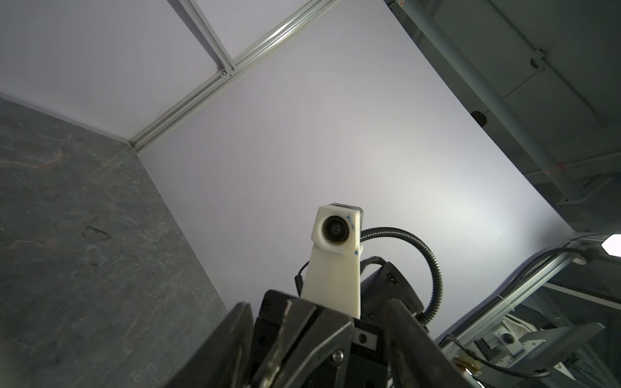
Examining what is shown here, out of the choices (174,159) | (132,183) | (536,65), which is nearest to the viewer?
(132,183)

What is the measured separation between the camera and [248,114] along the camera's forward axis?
73.2 centimetres

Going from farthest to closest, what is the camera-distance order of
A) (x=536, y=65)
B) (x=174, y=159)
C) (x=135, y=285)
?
(x=536, y=65)
(x=174, y=159)
(x=135, y=285)

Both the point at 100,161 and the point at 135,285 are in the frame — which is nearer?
the point at 135,285

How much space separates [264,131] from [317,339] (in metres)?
0.680

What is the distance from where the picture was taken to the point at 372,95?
2.371 ft

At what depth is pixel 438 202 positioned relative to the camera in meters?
0.678

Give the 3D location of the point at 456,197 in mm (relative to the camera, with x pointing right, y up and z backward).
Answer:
(440, -18, -676)

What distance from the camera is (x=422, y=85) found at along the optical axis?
720 millimetres

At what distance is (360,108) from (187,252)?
0.658 meters

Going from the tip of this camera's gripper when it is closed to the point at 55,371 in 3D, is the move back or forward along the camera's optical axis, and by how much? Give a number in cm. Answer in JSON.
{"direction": "forward", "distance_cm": 16.7}

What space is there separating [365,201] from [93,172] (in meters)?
0.689

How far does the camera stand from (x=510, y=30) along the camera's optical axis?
2116 mm

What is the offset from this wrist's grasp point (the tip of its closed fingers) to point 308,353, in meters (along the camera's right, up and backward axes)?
(-0.002, -0.024, -0.013)

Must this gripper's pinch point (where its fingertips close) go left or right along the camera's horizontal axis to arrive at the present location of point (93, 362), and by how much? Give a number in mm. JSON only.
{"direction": "left", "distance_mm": 299}

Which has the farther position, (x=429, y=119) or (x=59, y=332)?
(x=429, y=119)

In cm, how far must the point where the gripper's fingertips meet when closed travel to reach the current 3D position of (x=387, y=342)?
3.5

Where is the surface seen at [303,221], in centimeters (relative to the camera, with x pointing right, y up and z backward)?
(-3.5, -8.9, -68.9)

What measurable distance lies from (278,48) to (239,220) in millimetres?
561

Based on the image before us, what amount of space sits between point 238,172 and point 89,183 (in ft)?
1.122

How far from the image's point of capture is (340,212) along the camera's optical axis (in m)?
0.168

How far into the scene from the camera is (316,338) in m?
0.119

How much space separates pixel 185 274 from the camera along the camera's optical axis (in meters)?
0.540

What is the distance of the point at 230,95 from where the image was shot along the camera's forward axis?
740 millimetres

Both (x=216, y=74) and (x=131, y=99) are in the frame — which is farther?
(x=216, y=74)

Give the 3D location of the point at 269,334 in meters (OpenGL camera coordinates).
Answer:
(-0.034, -0.102, -0.166)

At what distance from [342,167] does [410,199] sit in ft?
0.761
